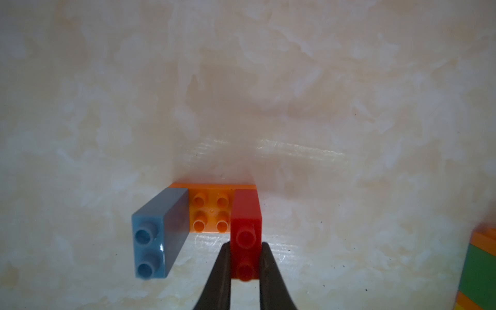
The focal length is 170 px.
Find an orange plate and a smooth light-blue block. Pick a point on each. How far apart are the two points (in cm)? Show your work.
Orange plate: at (210, 197), depth ≈ 12.3 cm
Smooth light-blue block: at (161, 221), depth ≈ 8.4 cm
Difference in the image plane ≈ 1.7 cm
Depth difference = 12.3 − 8.4 = 3.9 cm
Straight-line distance = √(difference in the image plane² + depth difference²) = √(1.7² + 3.9²) = 4.3 cm
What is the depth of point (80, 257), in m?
0.137
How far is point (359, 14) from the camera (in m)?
0.114
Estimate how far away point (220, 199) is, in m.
0.123
